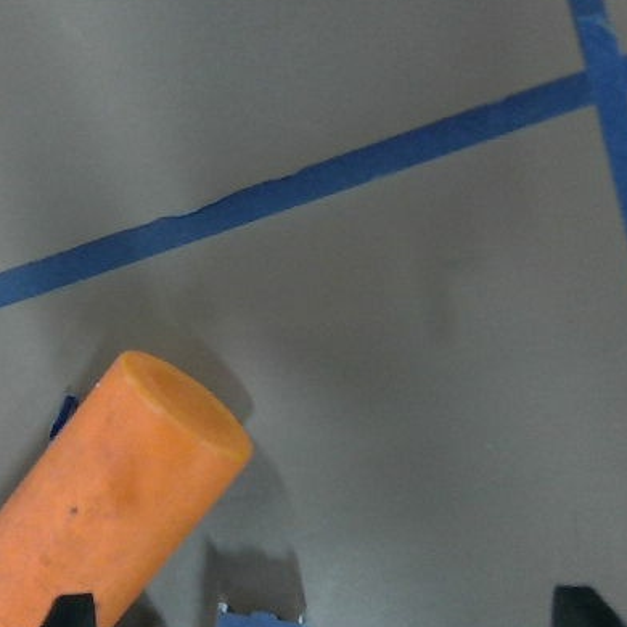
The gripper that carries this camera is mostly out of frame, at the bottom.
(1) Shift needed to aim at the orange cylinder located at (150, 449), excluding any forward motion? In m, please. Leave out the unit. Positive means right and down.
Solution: -0.039, -0.029
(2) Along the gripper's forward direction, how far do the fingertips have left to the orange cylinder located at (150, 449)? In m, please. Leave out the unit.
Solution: 0.021
